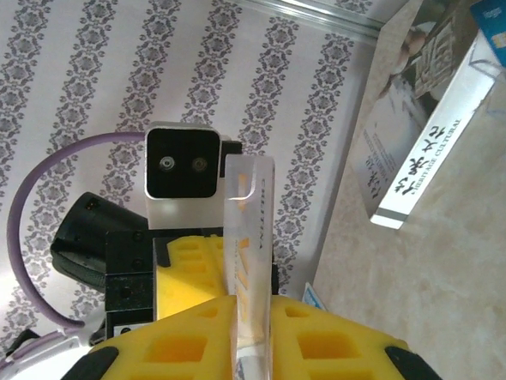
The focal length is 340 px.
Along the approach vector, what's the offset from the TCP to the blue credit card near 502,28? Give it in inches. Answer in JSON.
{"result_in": 5.5}

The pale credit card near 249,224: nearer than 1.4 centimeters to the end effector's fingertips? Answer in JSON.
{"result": false}

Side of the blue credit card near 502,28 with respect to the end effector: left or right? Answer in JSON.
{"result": "right"}

